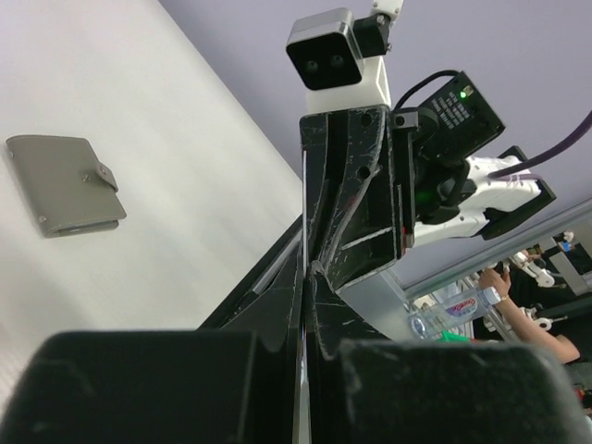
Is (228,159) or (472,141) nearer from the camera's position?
(472,141)

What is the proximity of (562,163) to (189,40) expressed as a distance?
0.78 m

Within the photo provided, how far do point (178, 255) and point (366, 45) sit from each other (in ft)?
1.04

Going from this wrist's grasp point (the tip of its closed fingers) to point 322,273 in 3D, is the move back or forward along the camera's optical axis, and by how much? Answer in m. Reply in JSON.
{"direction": "back", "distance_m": 0.025}

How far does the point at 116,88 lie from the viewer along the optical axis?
0.50m

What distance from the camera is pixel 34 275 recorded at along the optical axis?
1.015 feet

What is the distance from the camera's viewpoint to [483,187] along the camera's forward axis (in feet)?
1.31

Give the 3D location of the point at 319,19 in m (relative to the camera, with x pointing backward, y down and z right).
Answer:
(-0.223, -0.126, 0.012)

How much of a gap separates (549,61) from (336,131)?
571 millimetres

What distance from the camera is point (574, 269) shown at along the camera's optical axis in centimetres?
83.4

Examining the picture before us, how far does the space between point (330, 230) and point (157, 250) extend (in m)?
0.28

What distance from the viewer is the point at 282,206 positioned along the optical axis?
661mm

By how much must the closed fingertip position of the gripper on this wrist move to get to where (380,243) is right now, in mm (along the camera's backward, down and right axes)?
(-85, -5, 51)

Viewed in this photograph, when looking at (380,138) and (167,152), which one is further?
(167,152)

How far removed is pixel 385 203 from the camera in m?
0.23

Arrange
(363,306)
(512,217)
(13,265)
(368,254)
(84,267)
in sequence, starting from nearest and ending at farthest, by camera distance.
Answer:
(368,254) < (13,265) < (84,267) < (512,217) < (363,306)

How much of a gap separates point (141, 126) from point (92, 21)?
19.6 centimetres

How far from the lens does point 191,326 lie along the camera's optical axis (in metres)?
0.40

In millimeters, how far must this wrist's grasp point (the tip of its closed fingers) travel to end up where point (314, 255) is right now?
47

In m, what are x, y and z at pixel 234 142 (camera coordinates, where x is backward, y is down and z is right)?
(-0.654, -0.144, -0.120)

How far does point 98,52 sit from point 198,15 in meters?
0.32

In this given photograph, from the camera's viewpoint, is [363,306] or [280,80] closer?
[363,306]

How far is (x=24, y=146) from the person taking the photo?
0.34m

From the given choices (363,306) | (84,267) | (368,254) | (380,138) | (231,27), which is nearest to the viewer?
(380,138)

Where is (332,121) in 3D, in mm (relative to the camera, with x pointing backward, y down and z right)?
(-231, -64, 20)

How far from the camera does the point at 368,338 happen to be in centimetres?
7.4

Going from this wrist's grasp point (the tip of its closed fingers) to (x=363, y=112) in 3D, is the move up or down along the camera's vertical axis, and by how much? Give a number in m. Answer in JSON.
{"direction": "up", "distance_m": 0.086}
